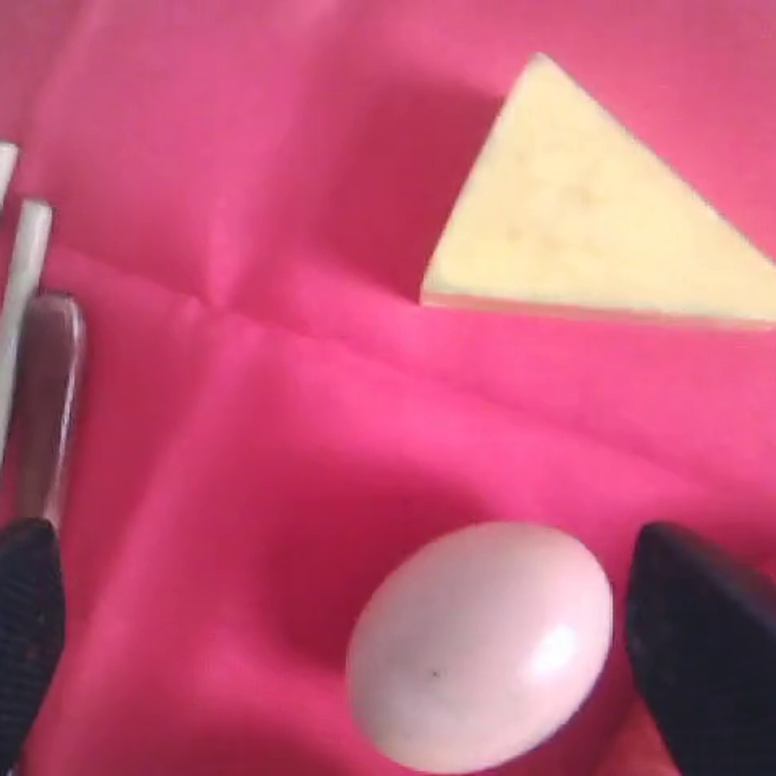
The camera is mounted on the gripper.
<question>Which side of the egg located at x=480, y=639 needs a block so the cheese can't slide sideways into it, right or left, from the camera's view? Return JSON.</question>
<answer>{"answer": "right"}</answer>
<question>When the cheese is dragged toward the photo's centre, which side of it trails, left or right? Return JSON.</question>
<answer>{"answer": "right"}</answer>
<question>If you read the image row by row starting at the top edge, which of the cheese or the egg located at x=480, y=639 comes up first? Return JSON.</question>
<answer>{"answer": "the cheese"}</answer>
